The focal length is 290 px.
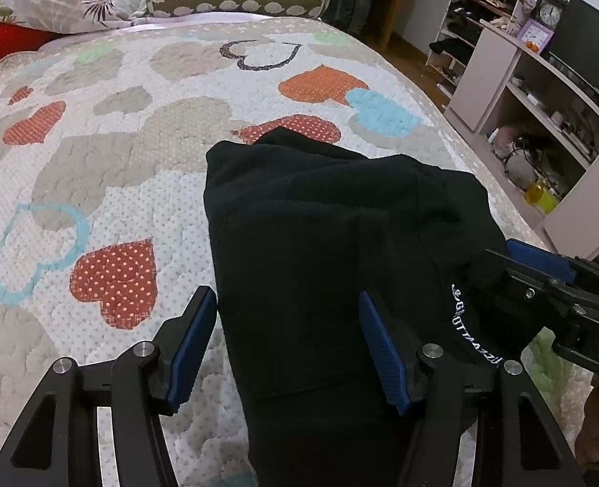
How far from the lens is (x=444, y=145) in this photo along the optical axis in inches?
11.96

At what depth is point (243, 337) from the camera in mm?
116

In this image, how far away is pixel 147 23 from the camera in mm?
432

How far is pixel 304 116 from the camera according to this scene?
27.4cm

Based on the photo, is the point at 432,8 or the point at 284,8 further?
the point at 432,8

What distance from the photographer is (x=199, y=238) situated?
0.589ft

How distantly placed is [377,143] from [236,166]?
16.1 centimetres

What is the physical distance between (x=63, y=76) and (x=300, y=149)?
0.392 meters

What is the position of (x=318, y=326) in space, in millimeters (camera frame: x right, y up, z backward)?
(8, -34, -117)

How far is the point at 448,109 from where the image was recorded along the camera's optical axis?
59.16 inches

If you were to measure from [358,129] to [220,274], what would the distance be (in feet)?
0.717

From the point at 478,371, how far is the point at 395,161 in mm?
139

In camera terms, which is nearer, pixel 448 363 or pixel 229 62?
pixel 448 363

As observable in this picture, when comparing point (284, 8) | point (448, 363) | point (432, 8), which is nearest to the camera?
point (448, 363)

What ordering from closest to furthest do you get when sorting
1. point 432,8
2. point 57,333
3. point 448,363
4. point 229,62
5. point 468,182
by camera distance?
point 448,363 < point 57,333 < point 468,182 < point 229,62 < point 432,8

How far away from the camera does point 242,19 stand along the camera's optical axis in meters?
0.466

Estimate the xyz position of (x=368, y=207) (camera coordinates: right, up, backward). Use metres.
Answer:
(0.038, 0.019, -0.156)

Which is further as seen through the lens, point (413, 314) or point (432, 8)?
point (432, 8)

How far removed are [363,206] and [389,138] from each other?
165 mm

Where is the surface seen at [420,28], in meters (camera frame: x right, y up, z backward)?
(1.146, 1.933, -1.977)

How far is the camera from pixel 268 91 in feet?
0.962

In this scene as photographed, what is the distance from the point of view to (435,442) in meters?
0.047

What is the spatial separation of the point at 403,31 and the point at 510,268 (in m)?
3.075
